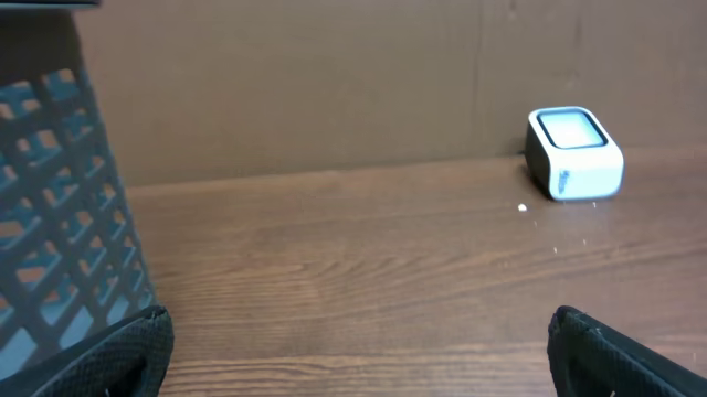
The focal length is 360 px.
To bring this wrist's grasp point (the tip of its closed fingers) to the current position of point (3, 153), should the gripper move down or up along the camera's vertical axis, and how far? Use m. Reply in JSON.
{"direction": "up", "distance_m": 0.053}

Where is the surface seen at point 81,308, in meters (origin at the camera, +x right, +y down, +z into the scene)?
(-0.150, 0.059, 0.194)

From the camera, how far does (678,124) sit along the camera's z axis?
1.901 feet

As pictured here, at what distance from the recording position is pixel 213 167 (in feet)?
2.126

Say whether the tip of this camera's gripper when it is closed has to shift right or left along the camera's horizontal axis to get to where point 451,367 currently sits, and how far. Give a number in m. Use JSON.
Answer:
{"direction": "right", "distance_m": 0.076}

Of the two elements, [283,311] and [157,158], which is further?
[157,158]

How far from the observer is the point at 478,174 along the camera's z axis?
0.559 m

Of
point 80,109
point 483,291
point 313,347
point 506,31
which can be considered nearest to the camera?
point 80,109

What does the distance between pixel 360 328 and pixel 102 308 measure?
0.648 feet

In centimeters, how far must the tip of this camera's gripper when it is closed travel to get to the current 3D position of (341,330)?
24.1

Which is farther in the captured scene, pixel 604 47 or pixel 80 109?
pixel 604 47

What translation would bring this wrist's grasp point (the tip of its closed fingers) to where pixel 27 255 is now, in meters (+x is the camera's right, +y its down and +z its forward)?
(-0.146, -0.009, 0.064)

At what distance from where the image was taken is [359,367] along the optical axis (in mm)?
288

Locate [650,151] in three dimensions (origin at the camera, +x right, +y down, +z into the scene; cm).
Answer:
(47.8, -7.9, 57.5)

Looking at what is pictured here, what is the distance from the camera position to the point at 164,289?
1.292 feet

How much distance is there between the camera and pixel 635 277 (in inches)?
13.47

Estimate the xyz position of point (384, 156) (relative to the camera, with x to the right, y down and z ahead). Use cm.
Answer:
(5.2, -7.6, 62.3)

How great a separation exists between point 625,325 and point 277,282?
32.3 cm

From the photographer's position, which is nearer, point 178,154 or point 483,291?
point 483,291

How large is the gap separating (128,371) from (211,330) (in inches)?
11.25

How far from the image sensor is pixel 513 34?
52.7 cm

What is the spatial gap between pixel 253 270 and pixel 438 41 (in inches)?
16.49

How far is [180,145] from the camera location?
2.071ft

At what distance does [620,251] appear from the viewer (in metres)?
0.375

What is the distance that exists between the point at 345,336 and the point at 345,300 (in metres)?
0.044

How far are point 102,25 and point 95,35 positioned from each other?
2.1cm

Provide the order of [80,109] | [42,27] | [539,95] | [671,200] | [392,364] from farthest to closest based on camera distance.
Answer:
[539,95] > [671,200] > [392,364] > [80,109] > [42,27]
